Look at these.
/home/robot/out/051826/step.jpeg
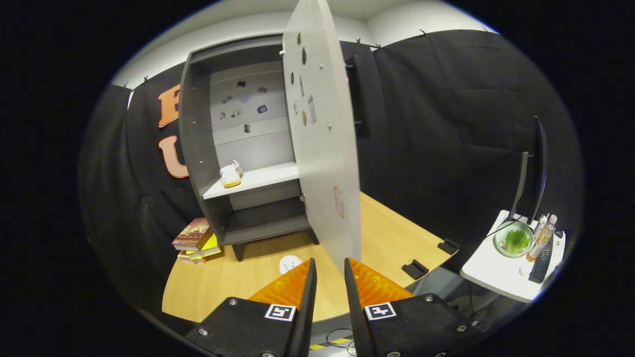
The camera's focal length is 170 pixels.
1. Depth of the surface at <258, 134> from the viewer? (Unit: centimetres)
68.0 cm
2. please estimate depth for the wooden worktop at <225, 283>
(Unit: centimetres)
42.1 cm
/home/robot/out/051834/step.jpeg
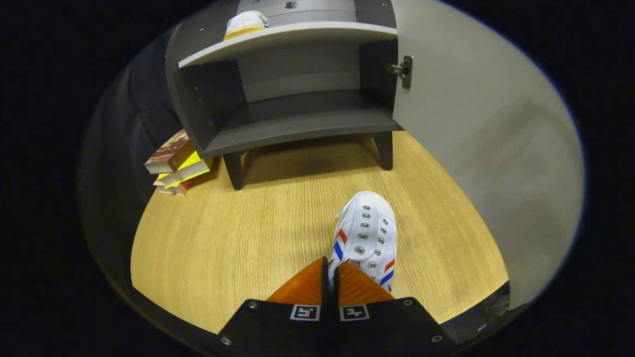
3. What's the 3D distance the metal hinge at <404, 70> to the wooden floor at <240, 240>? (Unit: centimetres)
37.9 cm
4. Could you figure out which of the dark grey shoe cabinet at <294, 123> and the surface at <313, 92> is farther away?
the surface at <313, 92>
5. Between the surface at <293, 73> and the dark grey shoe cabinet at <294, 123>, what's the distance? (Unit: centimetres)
24.4 cm
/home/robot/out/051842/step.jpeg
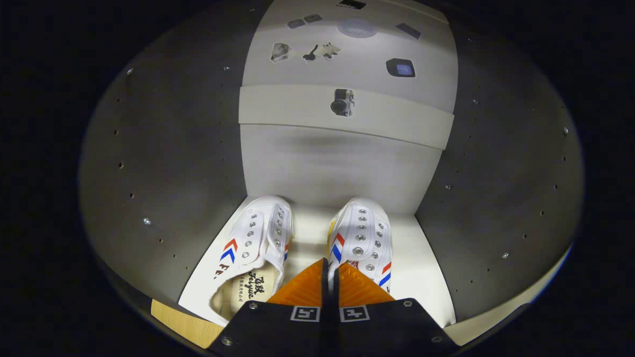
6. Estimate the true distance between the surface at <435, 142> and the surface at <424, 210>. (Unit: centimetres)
14.1 cm
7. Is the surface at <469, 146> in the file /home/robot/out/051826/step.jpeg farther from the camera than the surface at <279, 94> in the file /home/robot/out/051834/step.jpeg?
yes
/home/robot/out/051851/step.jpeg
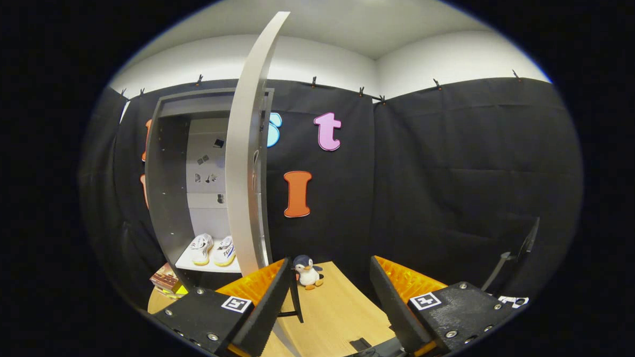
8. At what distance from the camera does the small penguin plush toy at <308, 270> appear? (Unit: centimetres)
72.1 cm
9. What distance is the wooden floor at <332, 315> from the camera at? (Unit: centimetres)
48.6 cm
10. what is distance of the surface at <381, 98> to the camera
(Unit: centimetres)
109.3 cm
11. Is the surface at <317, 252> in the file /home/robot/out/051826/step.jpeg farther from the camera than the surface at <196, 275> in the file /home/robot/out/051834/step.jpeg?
yes
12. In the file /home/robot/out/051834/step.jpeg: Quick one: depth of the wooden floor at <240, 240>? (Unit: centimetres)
23.7 cm
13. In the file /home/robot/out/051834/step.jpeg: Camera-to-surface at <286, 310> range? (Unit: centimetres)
6.1 cm
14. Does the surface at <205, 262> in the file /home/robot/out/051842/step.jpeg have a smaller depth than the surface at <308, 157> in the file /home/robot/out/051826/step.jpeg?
yes
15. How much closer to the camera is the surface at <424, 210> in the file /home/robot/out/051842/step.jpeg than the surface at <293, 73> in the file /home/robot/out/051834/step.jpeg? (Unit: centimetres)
10.7 cm
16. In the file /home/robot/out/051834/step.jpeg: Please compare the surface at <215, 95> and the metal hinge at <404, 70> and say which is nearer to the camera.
the metal hinge at <404, 70>
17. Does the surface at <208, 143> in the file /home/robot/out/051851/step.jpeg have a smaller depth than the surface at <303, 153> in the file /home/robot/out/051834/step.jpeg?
no
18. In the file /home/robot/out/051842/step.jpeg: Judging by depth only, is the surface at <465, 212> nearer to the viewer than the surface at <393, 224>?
yes
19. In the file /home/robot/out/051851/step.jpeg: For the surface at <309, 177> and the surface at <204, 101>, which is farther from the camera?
the surface at <309, 177>
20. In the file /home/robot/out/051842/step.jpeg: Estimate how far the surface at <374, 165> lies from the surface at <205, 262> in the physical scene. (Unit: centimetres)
28.5 cm
